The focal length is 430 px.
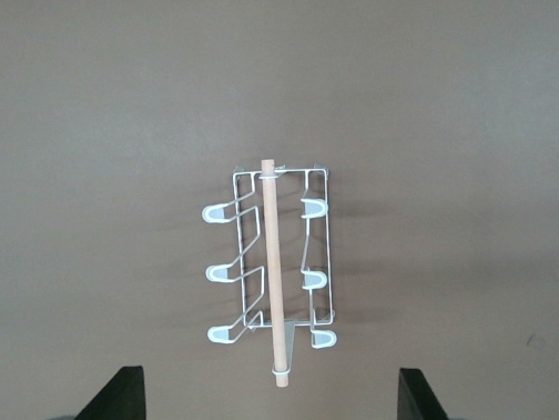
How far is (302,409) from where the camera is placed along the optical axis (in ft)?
2.155

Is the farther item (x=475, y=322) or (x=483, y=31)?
(x=475, y=322)

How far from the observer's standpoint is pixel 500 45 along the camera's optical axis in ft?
1.904

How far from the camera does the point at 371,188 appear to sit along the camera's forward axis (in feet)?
2.013

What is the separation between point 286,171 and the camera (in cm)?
61.5

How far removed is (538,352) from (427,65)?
455 millimetres

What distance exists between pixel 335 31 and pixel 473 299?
43.1 cm

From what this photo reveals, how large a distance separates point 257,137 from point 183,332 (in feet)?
1.039

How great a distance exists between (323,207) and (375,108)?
218mm

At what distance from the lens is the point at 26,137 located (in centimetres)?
64.7

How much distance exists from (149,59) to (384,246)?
42.7 cm

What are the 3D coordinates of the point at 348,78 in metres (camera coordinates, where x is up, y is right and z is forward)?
(0.182, 0.097, 0.601)

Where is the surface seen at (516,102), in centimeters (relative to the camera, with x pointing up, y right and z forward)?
(14.8, 32.8, 58.6)

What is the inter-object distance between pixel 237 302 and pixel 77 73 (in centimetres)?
40.2

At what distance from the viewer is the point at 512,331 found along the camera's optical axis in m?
0.618

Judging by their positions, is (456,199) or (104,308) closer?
(456,199)

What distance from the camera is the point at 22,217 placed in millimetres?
660

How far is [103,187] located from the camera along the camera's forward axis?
2.117 feet

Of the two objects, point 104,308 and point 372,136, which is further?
point 104,308

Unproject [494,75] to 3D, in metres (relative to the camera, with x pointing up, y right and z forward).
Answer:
(0.185, 0.295, 0.585)

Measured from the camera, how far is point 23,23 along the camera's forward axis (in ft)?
2.068
